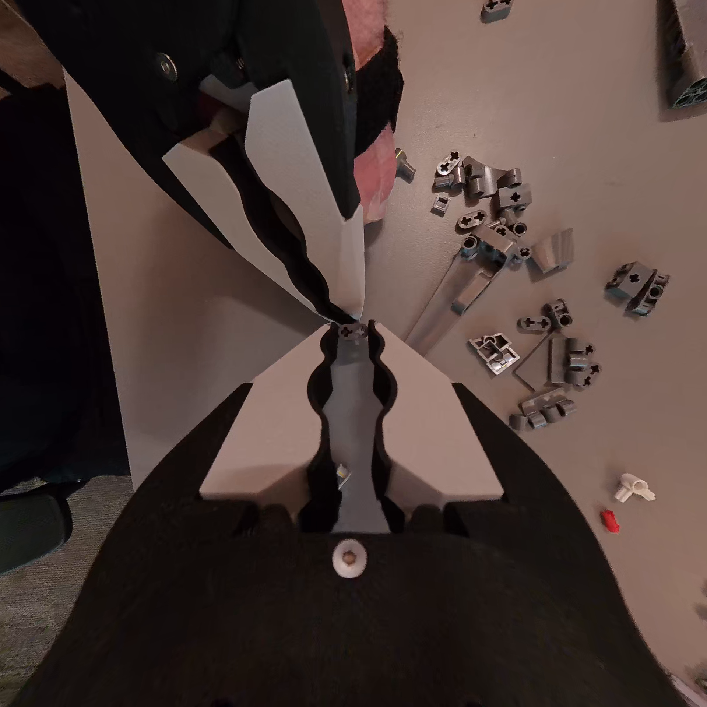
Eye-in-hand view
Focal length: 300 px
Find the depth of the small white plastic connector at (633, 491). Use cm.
15.5 cm
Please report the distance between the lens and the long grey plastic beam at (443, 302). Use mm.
165 mm
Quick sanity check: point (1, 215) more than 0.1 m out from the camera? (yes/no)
Yes
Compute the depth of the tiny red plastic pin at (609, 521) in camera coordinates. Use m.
0.159 m
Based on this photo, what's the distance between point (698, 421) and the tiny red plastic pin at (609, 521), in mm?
71 mm
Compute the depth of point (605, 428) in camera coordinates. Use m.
0.162 m
